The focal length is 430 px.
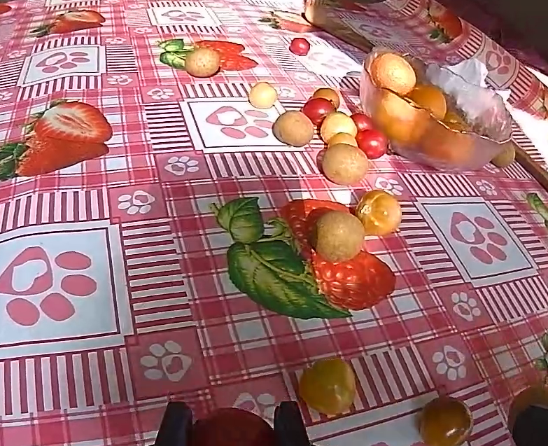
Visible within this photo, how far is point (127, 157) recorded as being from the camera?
246mm

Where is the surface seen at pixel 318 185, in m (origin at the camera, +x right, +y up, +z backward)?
(0.027, 0.023, -0.259)

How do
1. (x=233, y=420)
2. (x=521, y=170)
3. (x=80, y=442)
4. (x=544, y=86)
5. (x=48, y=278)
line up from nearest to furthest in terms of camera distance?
(x=233, y=420), (x=80, y=442), (x=48, y=278), (x=521, y=170), (x=544, y=86)

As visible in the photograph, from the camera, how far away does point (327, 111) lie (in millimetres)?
297

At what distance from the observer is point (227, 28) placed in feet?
1.446

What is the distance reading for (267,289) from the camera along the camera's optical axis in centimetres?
19.4

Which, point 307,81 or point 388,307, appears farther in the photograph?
point 307,81

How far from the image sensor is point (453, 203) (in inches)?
11.07

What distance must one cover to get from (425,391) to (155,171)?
0.182 meters

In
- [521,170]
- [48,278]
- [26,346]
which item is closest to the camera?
[26,346]

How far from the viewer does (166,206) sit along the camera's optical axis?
0.221 metres

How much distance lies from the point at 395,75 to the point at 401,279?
0.167 m

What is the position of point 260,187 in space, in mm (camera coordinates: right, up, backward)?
(-8, 20, -246)

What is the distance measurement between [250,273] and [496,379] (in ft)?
0.439

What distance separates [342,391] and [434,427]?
42mm

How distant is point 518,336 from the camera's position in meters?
0.209

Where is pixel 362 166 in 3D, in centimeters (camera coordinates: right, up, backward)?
(5.3, 3.5, -25.3)

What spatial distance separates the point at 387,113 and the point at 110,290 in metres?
0.209

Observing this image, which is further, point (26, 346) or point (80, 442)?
point (26, 346)

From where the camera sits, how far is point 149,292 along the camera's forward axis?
181 millimetres

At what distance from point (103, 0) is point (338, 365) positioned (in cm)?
52.3

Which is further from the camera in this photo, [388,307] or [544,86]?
[544,86]

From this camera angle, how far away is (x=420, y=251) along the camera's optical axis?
236mm
